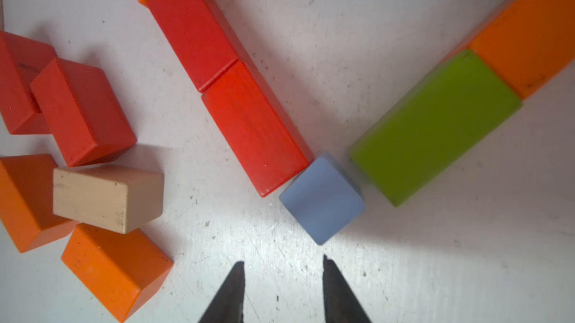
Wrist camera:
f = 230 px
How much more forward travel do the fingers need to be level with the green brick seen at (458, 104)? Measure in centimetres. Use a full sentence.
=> Ignoring sideways offset, the green brick seen at (458, 104) is ahead of the fingertips along the tool axis by 2.9 cm.
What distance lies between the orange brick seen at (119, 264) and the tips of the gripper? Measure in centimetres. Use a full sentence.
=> The straight-line distance between the gripper tips and the orange brick seen at (119, 264) is 11.5 cm.
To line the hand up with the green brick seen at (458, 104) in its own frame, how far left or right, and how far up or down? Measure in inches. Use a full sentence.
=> Aligning the claw with the green brick seen at (458, 104) in the gripper's own frame takes 2.8 in right and 2.4 in up.
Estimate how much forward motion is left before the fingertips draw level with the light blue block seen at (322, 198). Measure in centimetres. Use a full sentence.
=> Measured along the approach axis, the fingertips are short of the light blue block seen at (322, 198) by 2.2 cm.
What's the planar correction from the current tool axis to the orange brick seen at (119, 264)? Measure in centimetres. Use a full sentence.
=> Aligning the claw with the orange brick seen at (119, 264) in the end effector's frame takes 10.5 cm left and 3.7 cm down.
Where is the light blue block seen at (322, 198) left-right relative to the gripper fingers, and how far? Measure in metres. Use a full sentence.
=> With respect to the gripper tips, the lateral displacement of the light blue block seen at (322, 198) is 0.016 m right.
